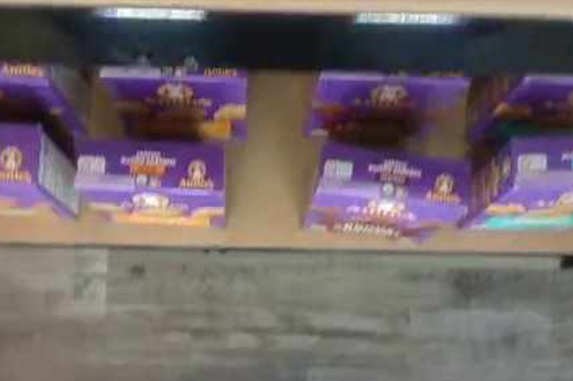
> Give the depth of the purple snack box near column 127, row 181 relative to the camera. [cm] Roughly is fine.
74 cm
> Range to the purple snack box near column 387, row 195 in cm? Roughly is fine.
74 cm
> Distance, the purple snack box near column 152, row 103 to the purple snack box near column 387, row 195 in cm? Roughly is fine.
27 cm
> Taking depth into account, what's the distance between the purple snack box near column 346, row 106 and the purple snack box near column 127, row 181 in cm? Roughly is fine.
24 cm
